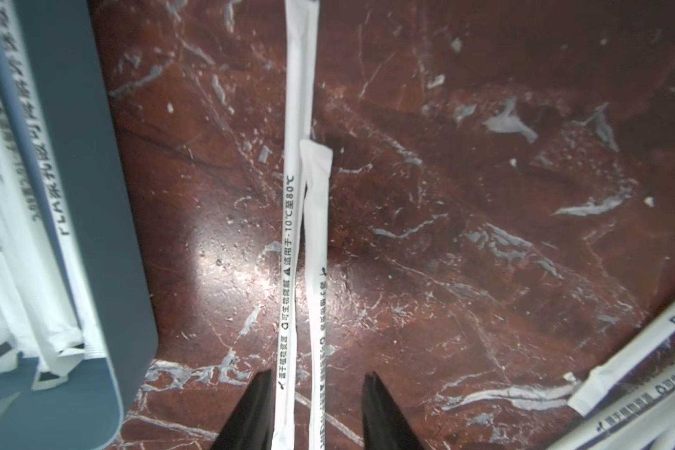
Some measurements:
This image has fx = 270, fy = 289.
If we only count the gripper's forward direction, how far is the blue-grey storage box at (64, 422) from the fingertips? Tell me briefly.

0.010 m more.

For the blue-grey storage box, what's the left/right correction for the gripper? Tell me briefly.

About 0.117 m to the left.

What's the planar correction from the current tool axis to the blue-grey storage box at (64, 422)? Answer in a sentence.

Move the gripper 0.117 m to the left and 0.040 m down.

